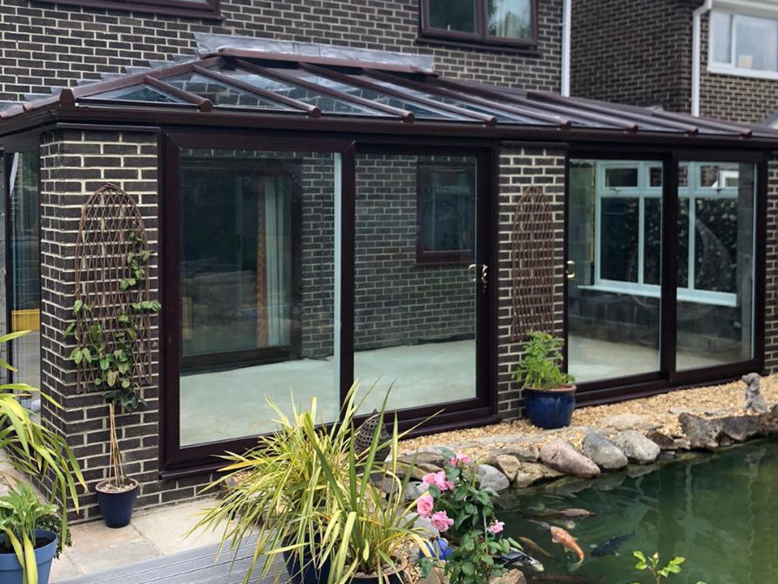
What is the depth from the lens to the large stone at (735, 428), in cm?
846.9
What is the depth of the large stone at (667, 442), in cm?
800.8
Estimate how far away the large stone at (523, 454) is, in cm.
737.5
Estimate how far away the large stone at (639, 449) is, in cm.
777.7
